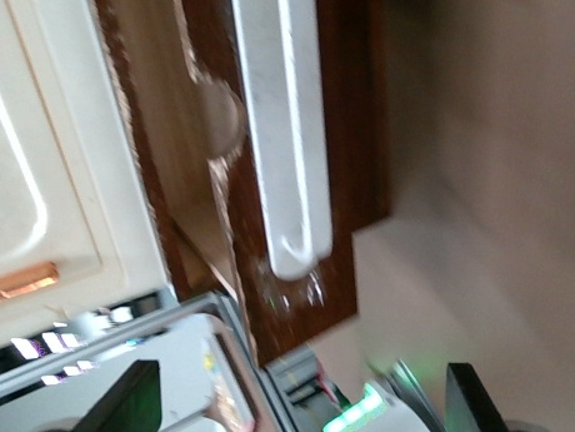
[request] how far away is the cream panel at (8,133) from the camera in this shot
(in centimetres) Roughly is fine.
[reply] 31 cm
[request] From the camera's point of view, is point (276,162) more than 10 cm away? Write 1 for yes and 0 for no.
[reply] 1
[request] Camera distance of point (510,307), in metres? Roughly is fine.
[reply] 0.36 m
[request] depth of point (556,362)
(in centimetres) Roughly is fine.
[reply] 34 cm
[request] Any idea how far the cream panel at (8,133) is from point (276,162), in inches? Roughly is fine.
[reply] 7 in
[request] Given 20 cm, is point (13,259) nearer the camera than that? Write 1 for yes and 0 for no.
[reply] 0
